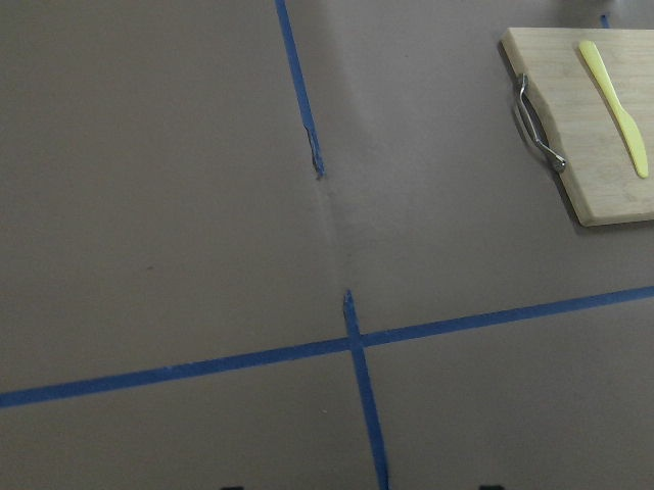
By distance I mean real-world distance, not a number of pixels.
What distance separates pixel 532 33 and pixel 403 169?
9.64 inches

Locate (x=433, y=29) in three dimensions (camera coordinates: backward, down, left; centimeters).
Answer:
(-51.3, -23.7, -11.5)

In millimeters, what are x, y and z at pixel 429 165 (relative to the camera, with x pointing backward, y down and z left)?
(-436, -75, -94)

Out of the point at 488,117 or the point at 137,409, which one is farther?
the point at 488,117

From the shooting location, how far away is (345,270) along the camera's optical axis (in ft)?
1.24

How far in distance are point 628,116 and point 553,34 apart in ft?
0.41

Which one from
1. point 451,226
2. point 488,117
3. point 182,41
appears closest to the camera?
point 451,226

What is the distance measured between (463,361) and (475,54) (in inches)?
13.09

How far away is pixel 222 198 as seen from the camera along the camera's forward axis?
38.4 cm

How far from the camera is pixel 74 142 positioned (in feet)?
1.25

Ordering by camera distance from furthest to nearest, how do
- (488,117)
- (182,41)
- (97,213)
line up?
(488,117)
(182,41)
(97,213)

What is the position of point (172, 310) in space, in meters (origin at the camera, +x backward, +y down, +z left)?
(-0.341, 0.045, 0.111)

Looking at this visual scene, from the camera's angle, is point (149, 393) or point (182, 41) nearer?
point (149, 393)

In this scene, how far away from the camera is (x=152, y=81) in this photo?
0.42m

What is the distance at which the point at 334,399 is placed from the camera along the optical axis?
337mm

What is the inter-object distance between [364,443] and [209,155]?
25.6cm

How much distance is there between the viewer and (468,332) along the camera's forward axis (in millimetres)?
377

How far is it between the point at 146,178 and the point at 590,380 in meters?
0.39

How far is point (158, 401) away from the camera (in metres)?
0.32

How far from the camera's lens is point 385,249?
1.289 ft

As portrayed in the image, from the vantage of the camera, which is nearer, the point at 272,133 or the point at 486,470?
the point at 486,470

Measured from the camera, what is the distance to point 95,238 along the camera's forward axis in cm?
35.2

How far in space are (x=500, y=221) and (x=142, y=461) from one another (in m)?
0.34
